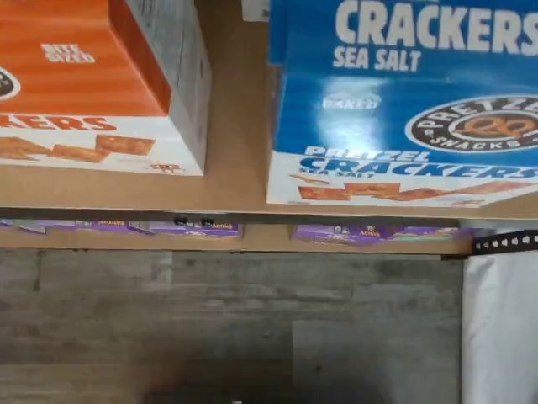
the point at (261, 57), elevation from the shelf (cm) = 0.0
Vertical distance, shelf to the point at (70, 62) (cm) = 18.2
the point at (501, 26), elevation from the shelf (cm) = 20.9
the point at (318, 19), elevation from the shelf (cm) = 21.1
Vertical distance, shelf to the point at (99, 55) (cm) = 18.8
